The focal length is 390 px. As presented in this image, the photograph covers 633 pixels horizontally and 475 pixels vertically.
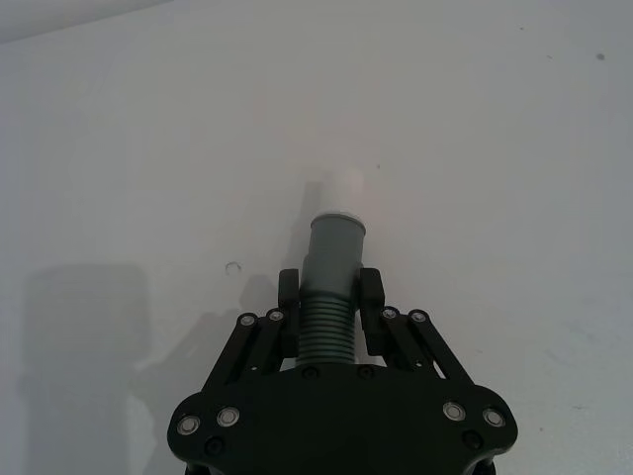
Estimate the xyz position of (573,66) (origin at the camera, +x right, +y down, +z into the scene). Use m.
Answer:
(0.163, -0.109, 0.243)

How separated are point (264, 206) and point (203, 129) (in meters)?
0.064

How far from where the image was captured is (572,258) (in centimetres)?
18.9

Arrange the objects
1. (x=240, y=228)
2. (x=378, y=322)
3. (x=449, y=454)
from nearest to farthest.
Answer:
(x=449, y=454)
(x=378, y=322)
(x=240, y=228)

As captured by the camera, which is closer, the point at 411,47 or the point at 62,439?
the point at 62,439

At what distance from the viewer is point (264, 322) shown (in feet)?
0.486

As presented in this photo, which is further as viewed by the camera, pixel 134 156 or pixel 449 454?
pixel 134 156

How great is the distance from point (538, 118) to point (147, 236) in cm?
23.0

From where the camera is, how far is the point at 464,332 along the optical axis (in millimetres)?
173

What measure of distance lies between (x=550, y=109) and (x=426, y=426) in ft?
0.687

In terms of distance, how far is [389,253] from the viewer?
18.8 centimetres

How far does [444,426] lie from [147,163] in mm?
202

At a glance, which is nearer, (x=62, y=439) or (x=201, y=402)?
(x=201, y=402)

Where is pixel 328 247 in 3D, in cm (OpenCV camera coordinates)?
(0.6, 0.4, 16.9)

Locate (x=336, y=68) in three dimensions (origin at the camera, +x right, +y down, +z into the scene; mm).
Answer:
(13, -104, 237)

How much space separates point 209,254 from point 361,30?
0.173m

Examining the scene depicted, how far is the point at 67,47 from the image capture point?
0.905ft

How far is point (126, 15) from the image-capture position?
0.285m

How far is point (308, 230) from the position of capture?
0.208 meters

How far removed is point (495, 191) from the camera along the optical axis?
203 millimetres

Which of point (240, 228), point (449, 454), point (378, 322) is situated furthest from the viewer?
point (240, 228)

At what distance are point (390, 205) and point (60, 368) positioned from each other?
17.9 cm

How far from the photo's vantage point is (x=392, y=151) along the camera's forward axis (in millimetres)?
212
